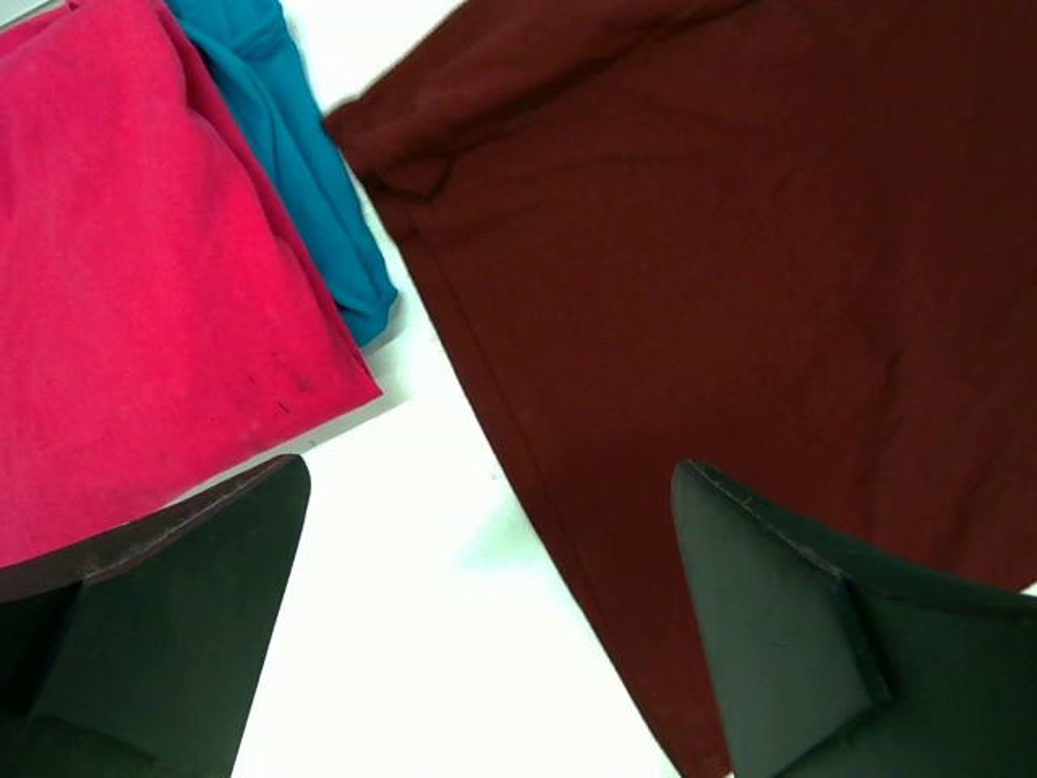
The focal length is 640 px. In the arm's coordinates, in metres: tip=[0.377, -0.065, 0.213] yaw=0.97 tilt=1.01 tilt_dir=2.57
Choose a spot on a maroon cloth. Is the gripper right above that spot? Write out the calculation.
Maroon cloth: at (721, 234)
Spot straight below the gripper: (520, 475)
Gap right in the picture ≈ 0.108 m
Gap up in the picture ≈ 0.127 m
Picture right, in the arm's axes = (cos(yaw), sin(yaw)) = (cos(0.97), sin(0.97)) = (0.565, 0.825)
Picture up, in the arm's axes = (-sin(yaw), cos(yaw)) = (-0.825, 0.565)
Move = gap right · picture right + gap up · picture up = 0.108 · (0.565, 0.825) + 0.127 · (-0.825, 0.565) = (-0.044, 0.161) m
Target = tip + move = (0.377, -0.065) + (-0.044, 0.161) = (0.333, 0.096) m
Length of the move = √((-0.044)² + 0.161²) = 0.167 m
Lined up (within 0.02 m)? 0.167 ≥ 0.02, so no
